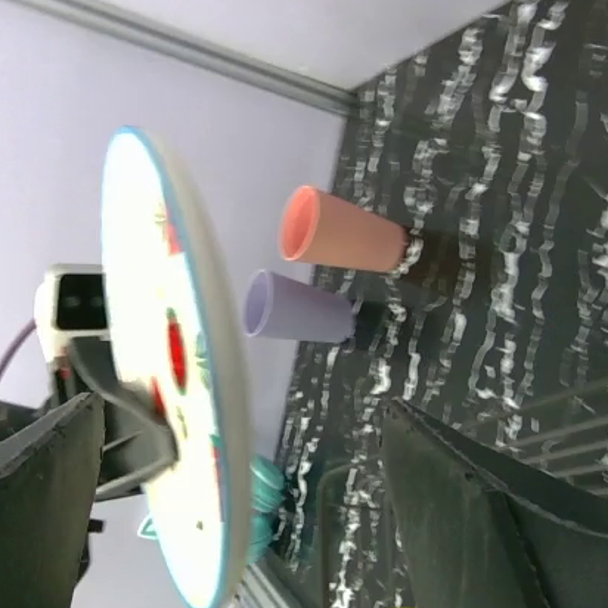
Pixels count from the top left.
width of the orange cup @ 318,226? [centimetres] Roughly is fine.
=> Approximately 7 centimetres.
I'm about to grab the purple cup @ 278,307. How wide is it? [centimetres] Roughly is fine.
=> Approximately 7 centimetres.
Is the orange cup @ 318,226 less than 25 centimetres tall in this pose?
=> Yes.
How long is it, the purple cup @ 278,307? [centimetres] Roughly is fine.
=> Approximately 14 centimetres.
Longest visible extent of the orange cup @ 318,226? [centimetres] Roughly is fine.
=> Approximately 15 centimetres.
